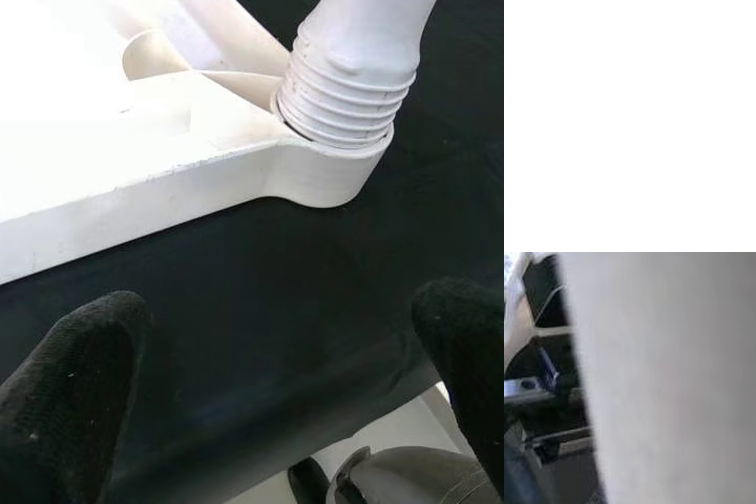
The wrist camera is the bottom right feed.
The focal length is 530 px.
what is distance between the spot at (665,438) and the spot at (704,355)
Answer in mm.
11 mm
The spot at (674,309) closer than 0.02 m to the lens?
No
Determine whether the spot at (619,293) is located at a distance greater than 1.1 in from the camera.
Yes
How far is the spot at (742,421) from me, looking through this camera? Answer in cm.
5.6 cm
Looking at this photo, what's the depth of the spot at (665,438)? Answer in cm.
6.1 cm
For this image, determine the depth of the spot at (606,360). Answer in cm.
6.5 cm
